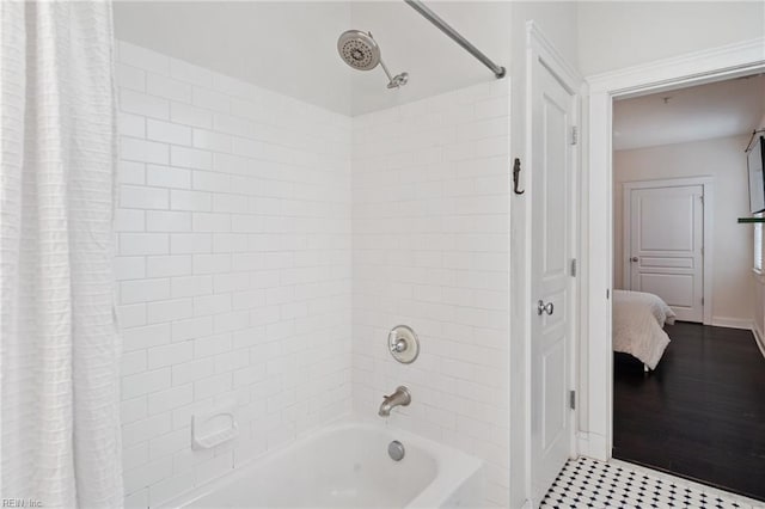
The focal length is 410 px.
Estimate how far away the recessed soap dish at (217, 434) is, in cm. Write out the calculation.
Edge pixels: (190, 430), (237, 430)
Real size: about 18.8 cm
Size in the image = 237 - 190 = 47 px
Depth = focal length * real size / size in the image = 410 * 18.8 / 47 = 164.0 cm
